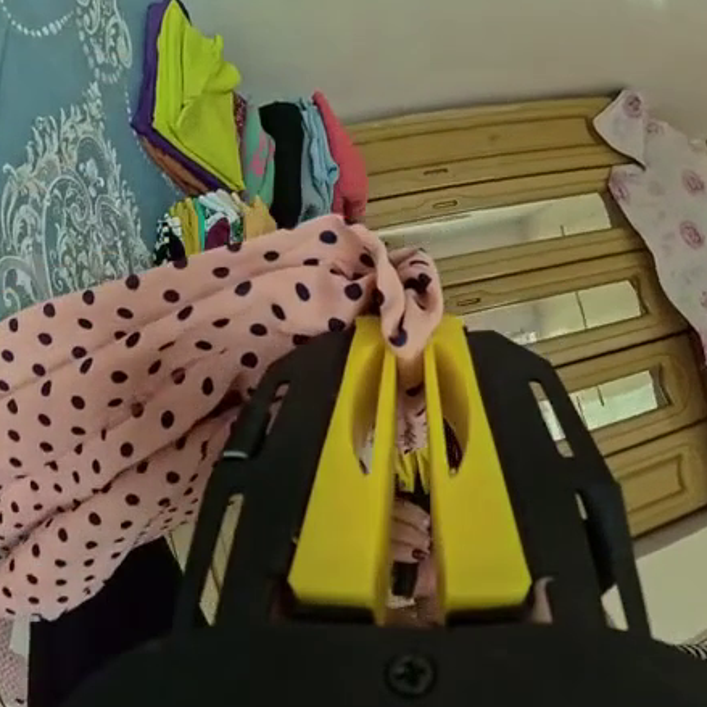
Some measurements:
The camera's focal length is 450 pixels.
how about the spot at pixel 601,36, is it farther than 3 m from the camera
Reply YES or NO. NO
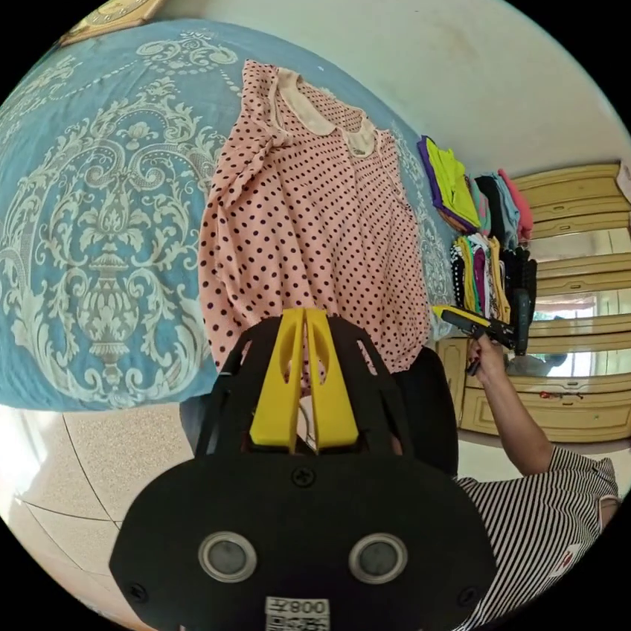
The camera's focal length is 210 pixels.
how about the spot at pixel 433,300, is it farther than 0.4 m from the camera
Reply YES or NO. YES
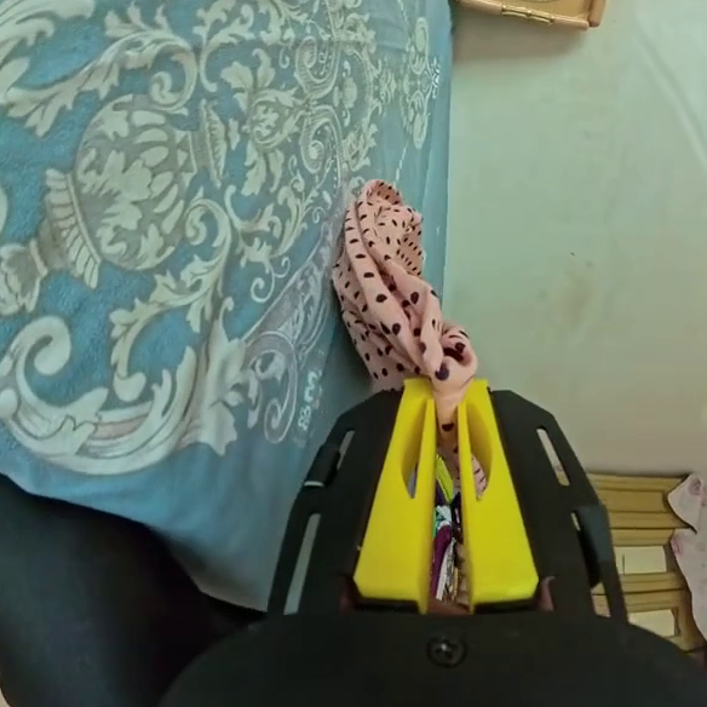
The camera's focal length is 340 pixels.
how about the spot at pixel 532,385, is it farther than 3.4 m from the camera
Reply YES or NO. NO
